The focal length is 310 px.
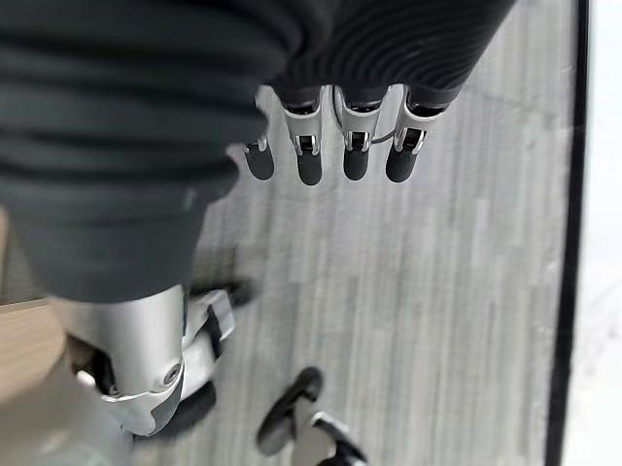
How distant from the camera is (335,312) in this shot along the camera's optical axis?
2.174ft

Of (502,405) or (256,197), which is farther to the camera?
(502,405)

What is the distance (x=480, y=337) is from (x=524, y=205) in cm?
35.0

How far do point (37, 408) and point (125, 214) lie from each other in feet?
0.733

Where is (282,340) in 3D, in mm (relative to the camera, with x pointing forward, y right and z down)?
(637, -28, 191)

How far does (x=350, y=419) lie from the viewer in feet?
2.187

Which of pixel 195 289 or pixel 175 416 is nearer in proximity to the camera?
pixel 175 416

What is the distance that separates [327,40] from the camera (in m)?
0.069

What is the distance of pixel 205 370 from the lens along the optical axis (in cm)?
29.4

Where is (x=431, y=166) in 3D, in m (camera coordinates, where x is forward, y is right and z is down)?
(0.720, 0.317, -0.190)

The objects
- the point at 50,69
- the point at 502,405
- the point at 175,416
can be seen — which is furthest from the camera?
the point at 502,405

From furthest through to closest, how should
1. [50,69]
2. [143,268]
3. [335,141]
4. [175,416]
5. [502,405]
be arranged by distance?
[502,405] → [335,141] → [175,416] → [143,268] → [50,69]

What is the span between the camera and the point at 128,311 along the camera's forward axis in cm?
7.6

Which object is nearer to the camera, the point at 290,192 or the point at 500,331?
the point at 290,192

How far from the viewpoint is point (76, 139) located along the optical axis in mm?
47

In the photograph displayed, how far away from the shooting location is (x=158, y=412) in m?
0.124

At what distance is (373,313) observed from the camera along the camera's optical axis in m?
0.681

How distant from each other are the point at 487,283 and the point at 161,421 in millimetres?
807

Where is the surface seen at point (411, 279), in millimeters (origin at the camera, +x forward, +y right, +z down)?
(702, 264, 71)

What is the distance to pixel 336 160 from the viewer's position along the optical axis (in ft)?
2.189

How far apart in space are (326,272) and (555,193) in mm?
656

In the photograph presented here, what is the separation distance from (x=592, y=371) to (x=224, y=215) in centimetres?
89.7

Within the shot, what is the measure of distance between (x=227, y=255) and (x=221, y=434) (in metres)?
0.353
